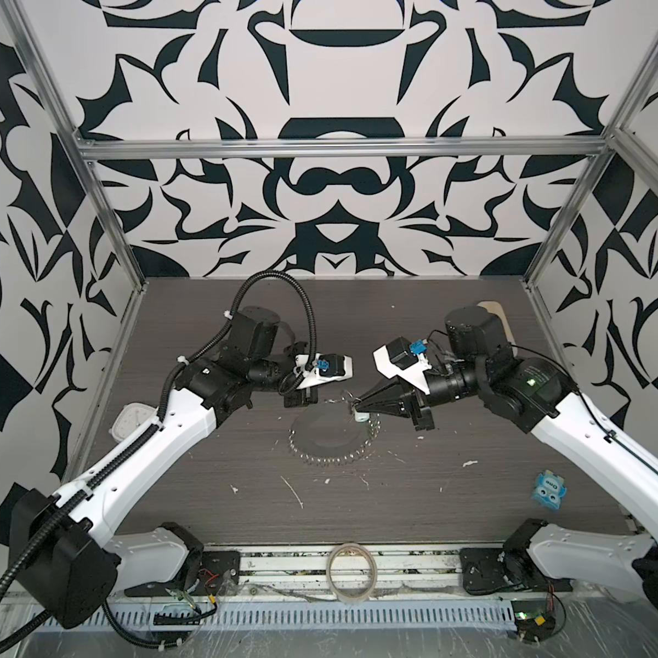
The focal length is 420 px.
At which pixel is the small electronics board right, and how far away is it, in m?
(528, 615), 0.731 m
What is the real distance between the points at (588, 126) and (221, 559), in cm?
118.6
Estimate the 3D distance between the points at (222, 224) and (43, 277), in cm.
44.7
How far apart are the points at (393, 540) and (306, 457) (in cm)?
23.6
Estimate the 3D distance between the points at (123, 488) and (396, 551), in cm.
56.1
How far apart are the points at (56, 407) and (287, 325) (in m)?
0.628
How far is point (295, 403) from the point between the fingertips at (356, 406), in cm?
9.9
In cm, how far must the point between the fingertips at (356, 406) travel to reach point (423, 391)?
10.5
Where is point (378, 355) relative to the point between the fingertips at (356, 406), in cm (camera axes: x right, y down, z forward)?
2.1, -8.1, -7.1
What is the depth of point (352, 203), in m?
1.081
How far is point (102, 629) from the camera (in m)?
0.707
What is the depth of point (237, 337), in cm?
57.5
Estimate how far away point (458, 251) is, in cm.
120.9
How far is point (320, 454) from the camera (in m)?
0.691
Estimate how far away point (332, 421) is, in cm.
63.4
